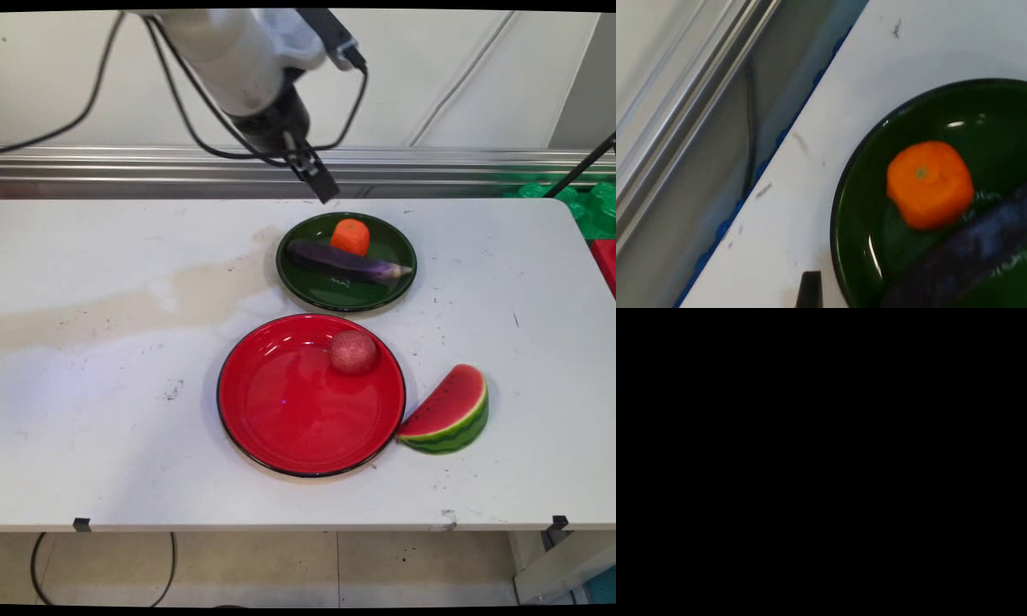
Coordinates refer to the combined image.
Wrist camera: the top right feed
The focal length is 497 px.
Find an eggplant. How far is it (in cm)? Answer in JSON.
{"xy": [987, 239], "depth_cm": 34.3}
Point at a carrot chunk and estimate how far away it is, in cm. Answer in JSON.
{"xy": [930, 183], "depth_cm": 35.0}
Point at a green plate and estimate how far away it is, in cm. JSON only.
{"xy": [1019, 123], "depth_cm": 38.4}
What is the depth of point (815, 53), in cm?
75.6
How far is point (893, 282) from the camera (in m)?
0.352
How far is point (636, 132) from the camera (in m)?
0.480
